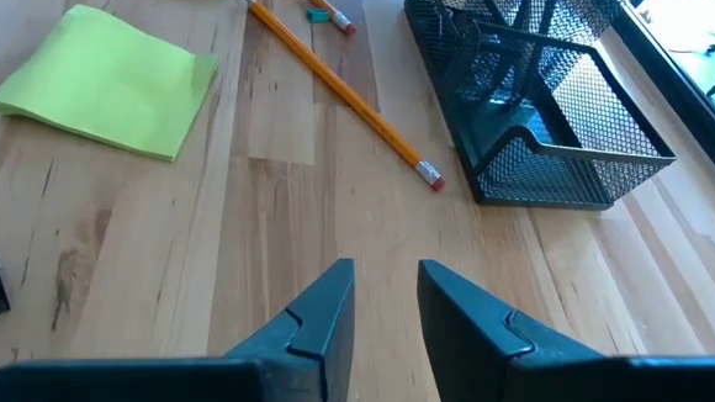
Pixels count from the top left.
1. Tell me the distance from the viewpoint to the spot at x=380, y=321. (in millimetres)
about 174 millimetres
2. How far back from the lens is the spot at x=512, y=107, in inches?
about 11.5 inches
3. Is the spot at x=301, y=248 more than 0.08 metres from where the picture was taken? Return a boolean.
true
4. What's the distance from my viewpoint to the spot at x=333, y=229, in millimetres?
about 192 millimetres
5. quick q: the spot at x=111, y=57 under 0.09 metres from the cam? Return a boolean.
false
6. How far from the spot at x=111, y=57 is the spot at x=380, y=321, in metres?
about 0.183 metres
